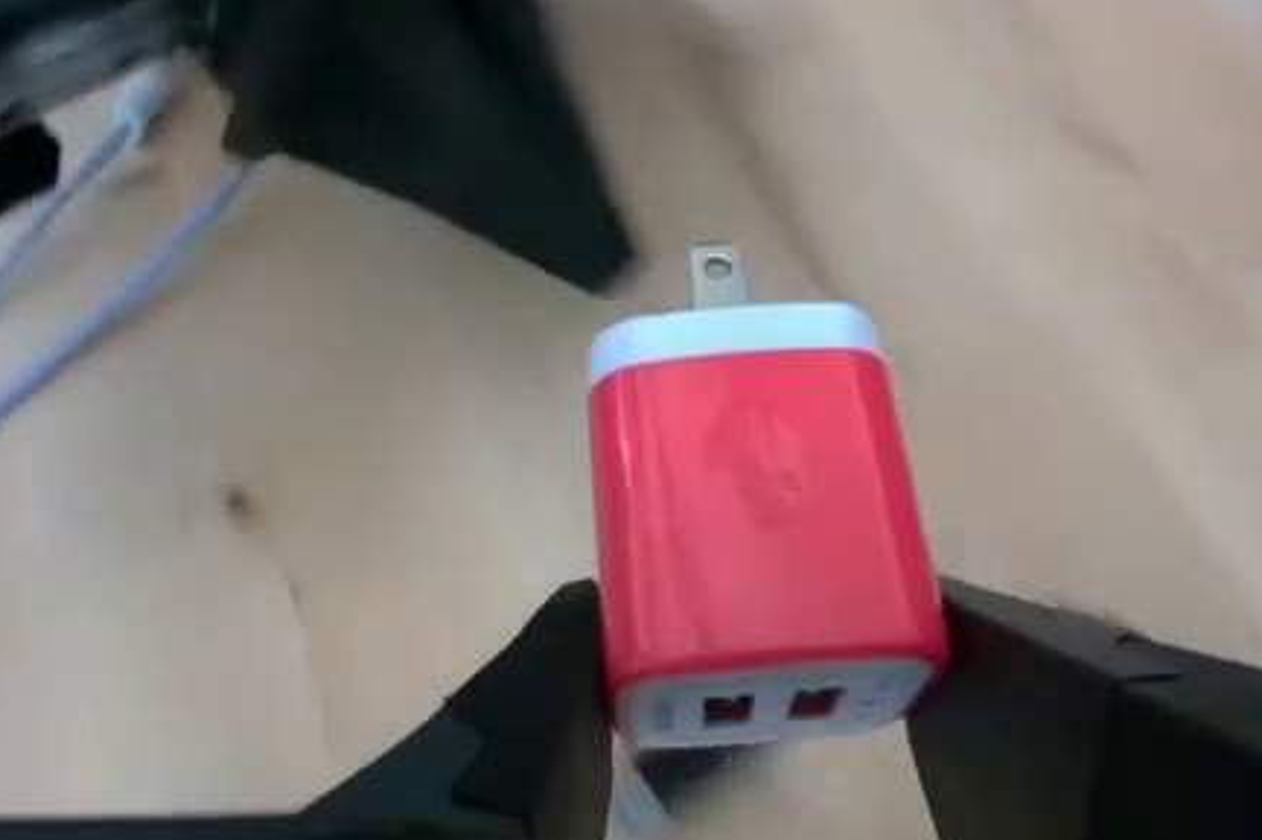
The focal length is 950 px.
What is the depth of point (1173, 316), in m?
0.209
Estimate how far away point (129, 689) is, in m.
0.185
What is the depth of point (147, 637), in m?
0.189
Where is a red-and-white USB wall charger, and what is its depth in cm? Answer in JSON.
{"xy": [776, 637], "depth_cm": 8.2}
